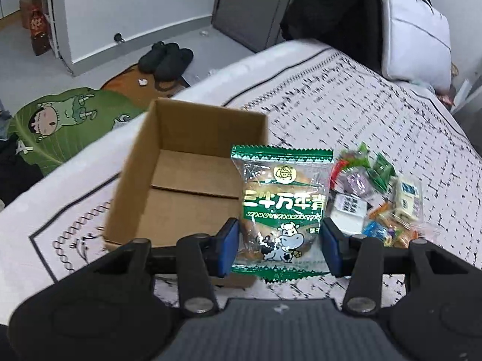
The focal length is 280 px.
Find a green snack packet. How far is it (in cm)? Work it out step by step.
Pixel: (286, 182)
Endpoints: (275, 279), (282, 148)
Size in the image = sqrt((282 - 275)^2 + (279 - 148)^2) = 131 px
Real size: about 6.6 cm
Depth = focal length * real size / size in the image = 280 * 6.6 / 131 = 14.1 cm
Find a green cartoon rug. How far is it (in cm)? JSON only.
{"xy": [54, 127], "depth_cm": 79.5}
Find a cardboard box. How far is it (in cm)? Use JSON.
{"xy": [181, 180], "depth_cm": 35.1}
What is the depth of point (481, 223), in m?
0.427
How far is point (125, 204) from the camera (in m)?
0.251
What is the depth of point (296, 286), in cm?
30.1
